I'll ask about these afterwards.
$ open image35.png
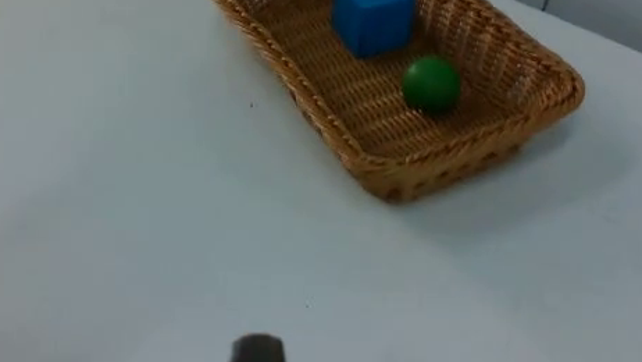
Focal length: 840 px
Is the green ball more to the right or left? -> right
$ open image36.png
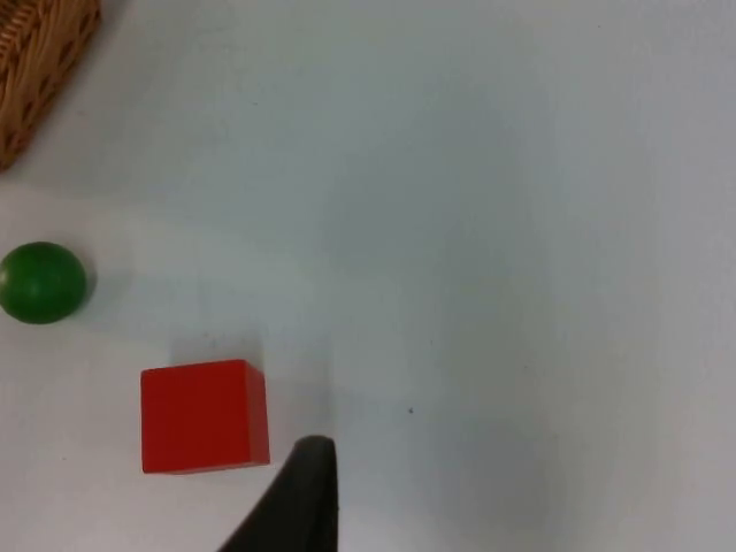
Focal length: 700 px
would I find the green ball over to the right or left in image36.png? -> left
